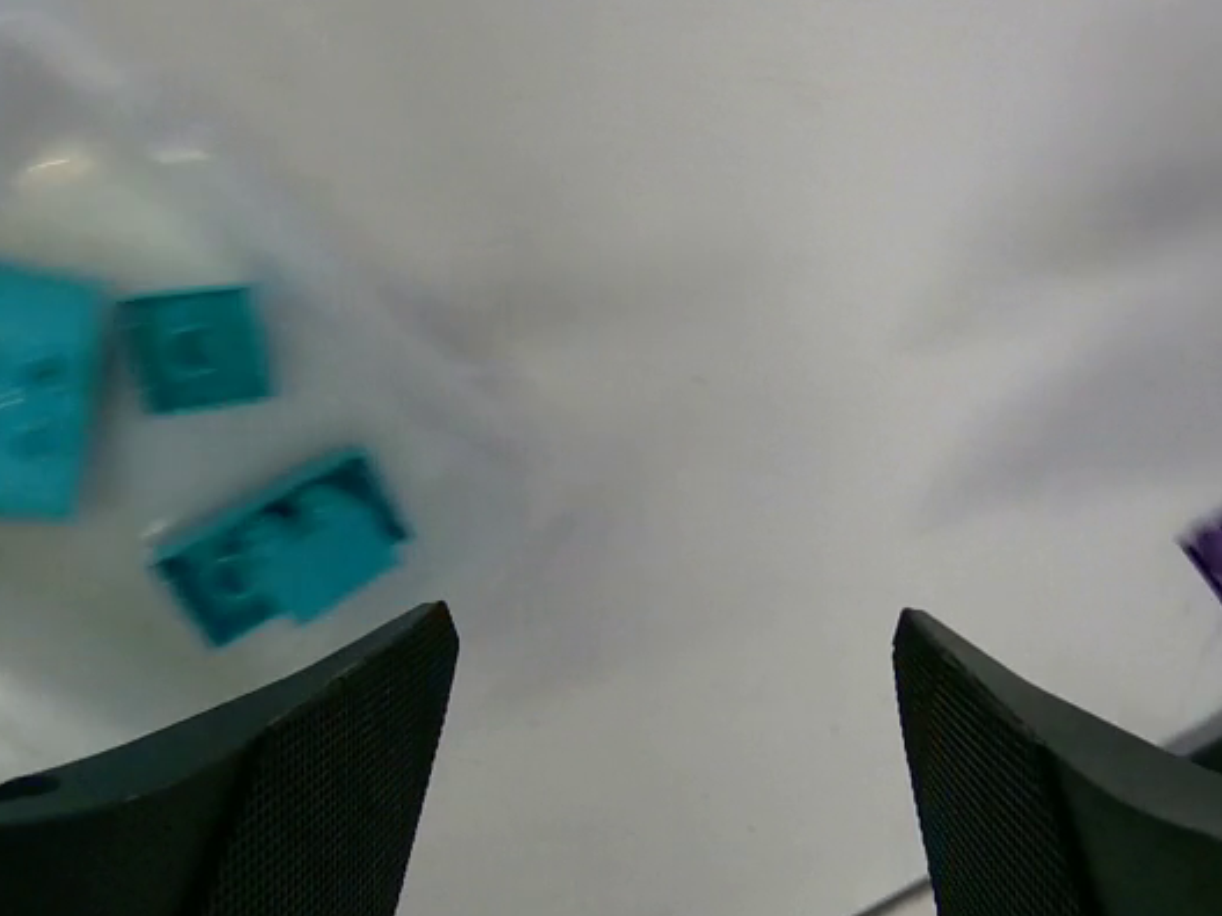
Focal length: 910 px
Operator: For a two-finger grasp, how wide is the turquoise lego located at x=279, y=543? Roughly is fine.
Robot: Around 39 millimeters.
